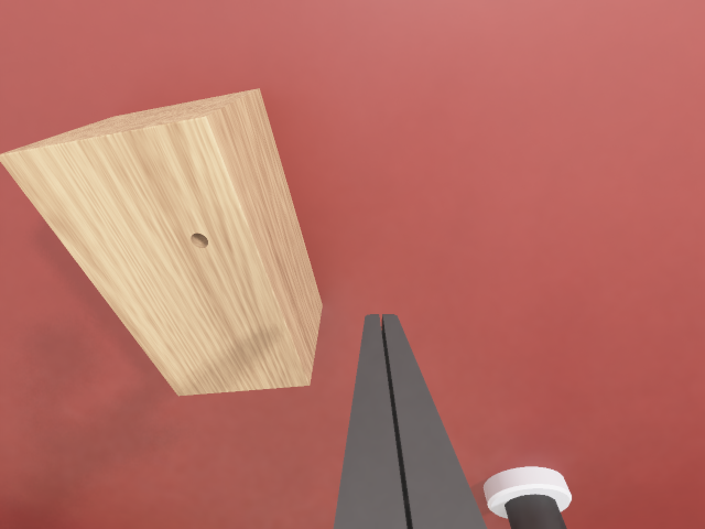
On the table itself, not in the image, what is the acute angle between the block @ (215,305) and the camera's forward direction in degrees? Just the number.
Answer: 12
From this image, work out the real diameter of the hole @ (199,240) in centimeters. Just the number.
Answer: 0.7
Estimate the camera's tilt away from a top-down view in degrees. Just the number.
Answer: 35
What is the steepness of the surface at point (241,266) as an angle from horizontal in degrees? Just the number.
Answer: 0
